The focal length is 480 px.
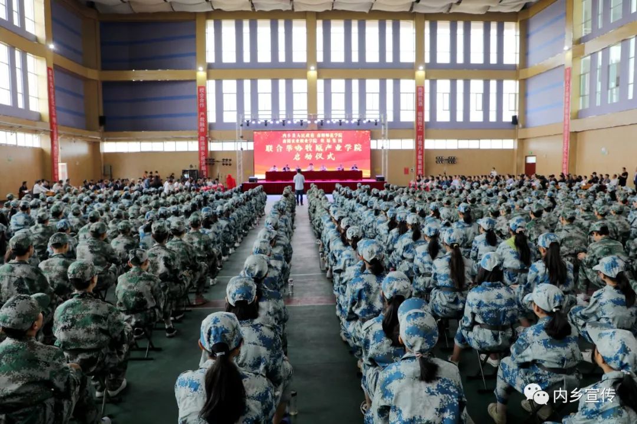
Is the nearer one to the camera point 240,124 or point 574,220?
point 574,220

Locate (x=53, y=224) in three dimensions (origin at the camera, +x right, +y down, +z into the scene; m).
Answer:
(-4.32, 0.21, 7.78)

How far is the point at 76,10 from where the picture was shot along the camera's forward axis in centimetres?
2669

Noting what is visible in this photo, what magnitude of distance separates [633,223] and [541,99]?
22.1m

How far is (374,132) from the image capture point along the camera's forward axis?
29062mm

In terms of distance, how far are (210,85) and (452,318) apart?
88.0 ft

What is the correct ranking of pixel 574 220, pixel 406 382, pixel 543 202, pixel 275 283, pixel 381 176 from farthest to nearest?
pixel 381 176 > pixel 543 202 > pixel 574 220 > pixel 275 283 > pixel 406 382

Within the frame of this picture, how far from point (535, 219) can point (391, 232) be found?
260 cm

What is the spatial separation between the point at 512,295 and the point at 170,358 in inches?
136

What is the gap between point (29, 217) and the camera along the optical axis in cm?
895

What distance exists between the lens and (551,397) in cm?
329

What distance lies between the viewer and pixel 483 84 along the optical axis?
29.5m

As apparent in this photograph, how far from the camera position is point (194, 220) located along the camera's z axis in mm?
7125

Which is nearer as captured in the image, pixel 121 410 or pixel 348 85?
pixel 121 410

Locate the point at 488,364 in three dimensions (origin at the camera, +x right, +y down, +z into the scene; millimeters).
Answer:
(1678, 1507, 4695)

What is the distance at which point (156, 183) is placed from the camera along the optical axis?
2272cm

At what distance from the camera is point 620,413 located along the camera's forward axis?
210 centimetres

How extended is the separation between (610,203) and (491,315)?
26.4ft

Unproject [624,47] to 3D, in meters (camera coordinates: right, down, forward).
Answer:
(12.76, -6.86, 19.86)

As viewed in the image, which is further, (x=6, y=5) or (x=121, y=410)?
(x=6, y=5)

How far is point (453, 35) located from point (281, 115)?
11714 mm

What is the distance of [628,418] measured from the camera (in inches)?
82.0

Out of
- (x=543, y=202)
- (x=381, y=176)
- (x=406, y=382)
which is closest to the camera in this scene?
(x=406, y=382)
